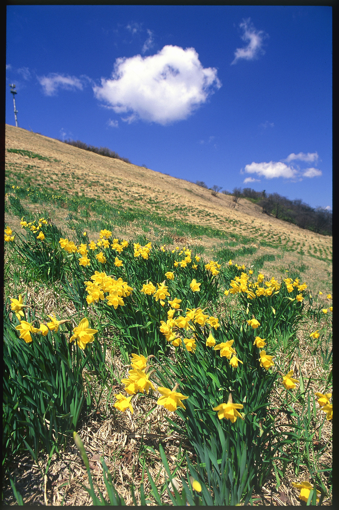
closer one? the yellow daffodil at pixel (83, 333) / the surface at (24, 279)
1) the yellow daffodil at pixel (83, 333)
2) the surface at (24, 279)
1) the yellow daffodil at pixel (83, 333)

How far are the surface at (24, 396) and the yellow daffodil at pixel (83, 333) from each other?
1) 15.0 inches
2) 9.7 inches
2) 9.7 inches

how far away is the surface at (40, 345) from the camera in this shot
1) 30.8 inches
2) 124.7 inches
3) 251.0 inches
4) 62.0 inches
1) 30.8 inches

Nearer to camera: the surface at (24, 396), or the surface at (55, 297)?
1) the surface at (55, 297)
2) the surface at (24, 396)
2) the surface at (24, 396)

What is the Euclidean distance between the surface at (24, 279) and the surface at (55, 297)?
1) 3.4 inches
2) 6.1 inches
2) 6.1 inches

